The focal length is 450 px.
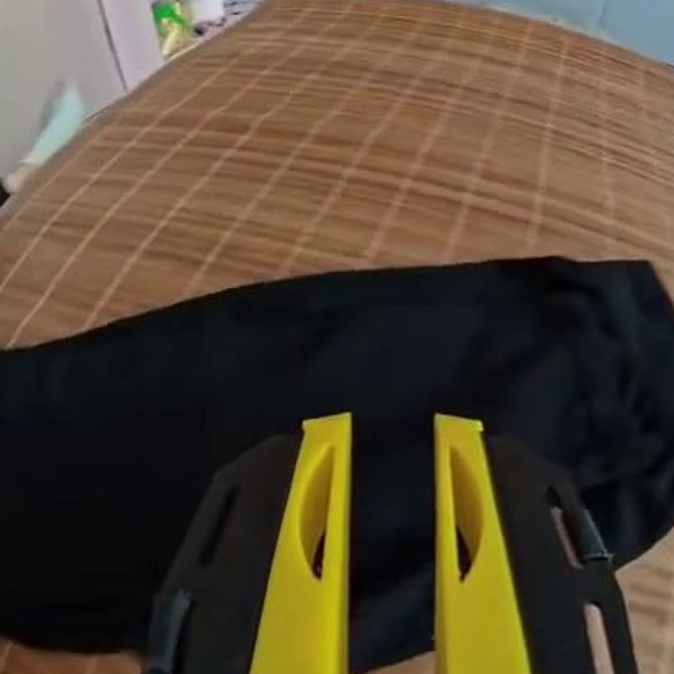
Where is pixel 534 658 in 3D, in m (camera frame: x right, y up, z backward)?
(0.029, -0.047, -0.052)

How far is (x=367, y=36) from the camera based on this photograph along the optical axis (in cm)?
66.5

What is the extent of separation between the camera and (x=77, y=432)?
0.267 meters

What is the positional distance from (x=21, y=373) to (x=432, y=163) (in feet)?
1.296

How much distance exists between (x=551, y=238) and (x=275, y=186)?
247 mm

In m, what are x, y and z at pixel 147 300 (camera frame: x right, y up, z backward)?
(-0.147, 0.033, -0.346)

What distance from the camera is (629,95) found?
0.560m

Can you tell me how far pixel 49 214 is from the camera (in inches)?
17.28

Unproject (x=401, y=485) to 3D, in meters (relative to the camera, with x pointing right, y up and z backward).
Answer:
(0.033, -0.077, -0.226)

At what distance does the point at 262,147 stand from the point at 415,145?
15.5cm

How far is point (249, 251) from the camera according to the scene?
14.45 inches

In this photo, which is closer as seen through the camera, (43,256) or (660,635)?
(660,635)

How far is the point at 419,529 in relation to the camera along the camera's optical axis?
0.693 ft

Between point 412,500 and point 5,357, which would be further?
point 5,357

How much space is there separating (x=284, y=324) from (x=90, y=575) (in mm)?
194

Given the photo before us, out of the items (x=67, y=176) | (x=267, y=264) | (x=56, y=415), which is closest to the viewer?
(x=56, y=415)

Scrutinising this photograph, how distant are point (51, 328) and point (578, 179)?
501 millimetres

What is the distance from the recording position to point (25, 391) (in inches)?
11.38

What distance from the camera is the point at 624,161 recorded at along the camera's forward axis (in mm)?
444

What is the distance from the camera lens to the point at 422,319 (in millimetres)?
298

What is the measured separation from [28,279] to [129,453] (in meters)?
0.243

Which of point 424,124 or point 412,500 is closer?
point 412,500

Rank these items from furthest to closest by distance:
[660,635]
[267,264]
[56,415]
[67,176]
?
[67,176] > [267,264] > [56,415] > [660,635]
